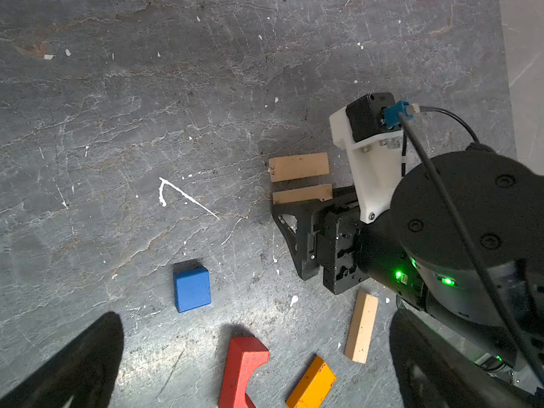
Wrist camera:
Input: Name the side of the blue cube at (193, 287) where the orange block at (305, 400) isn't, right or left. Return JSON.
Output: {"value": "left"}
Input: Splitting the picture with one vertical line so the blue cube at (193, 287) and the orange block at (305, 400) land on different sides, which side gets the orange block at (305, 400): left or right? Return JSON.
Output: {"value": "right"}
